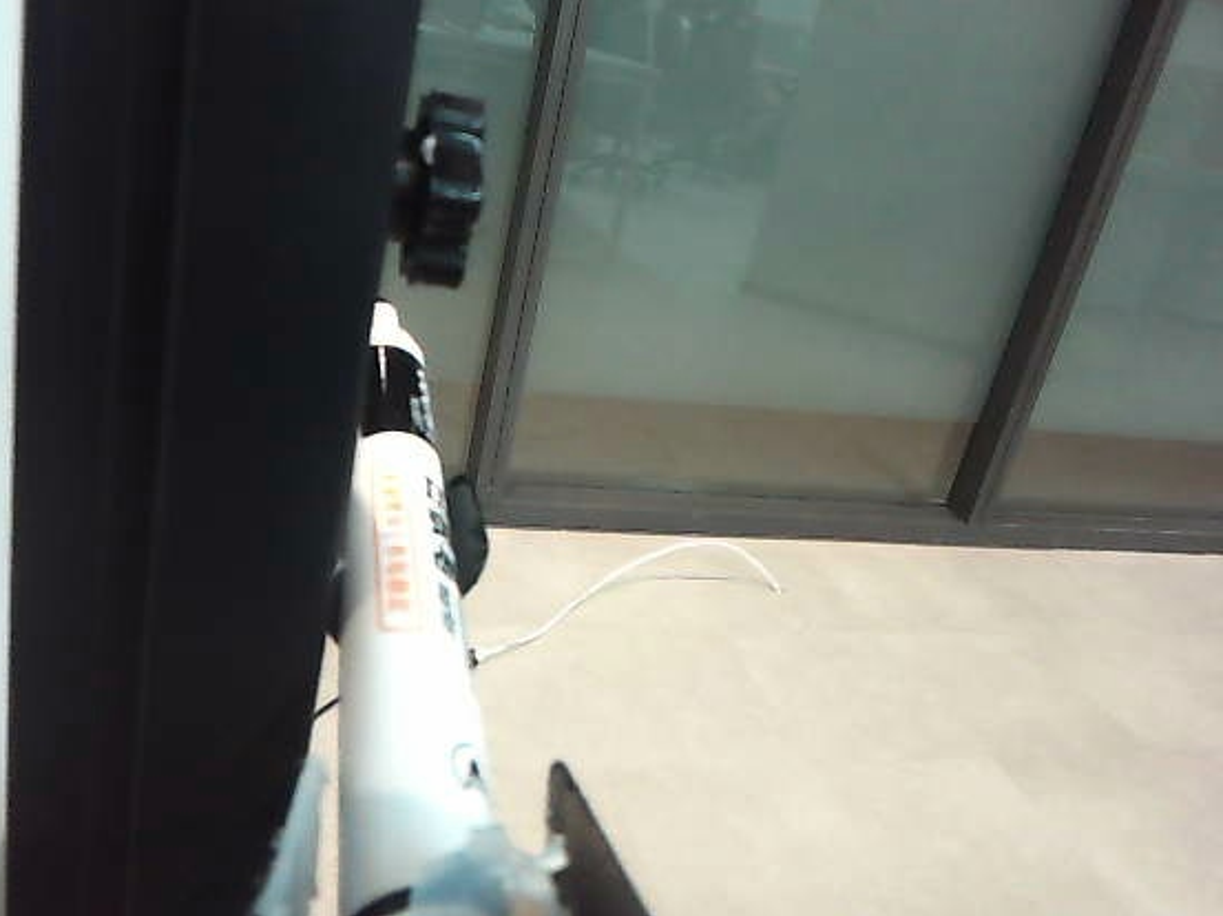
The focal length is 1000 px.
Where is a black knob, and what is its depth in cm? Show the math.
Position in the image: (438, 160)
Endpoints: (430, 282), (447, 93)
Apparent size = √((447 - 430)² + (282 - 93)²) = 190 px
Real size ≈ 2.1 cm
Depth = focal length × real size / apparent size = 1000 × 2.1 / 190 = 11.1 cm
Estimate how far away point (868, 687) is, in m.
1.659
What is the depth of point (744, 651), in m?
1.675
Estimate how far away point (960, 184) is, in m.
1.796
